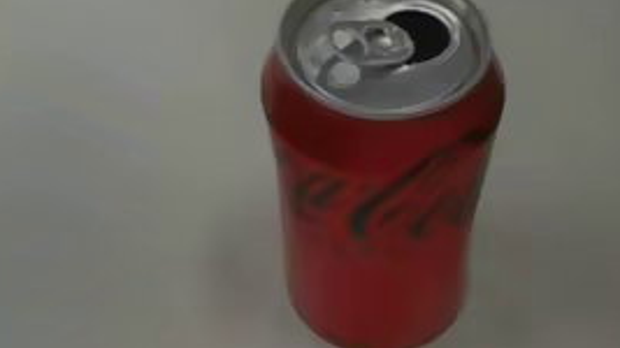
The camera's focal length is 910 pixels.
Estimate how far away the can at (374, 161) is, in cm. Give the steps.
Actual size: about 5.9 cm
Endpoints: (276, 175), (490, 145)
Size in the image = sqrt((490 - 276)^2 + (175 - 145)^2) = 216 px
Depth = focal length * actual size / size in the image = 910 * 5.9 / 216 = 24.9 cm
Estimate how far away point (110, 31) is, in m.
0.402
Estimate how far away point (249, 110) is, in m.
0.380
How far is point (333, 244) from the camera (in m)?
0.257
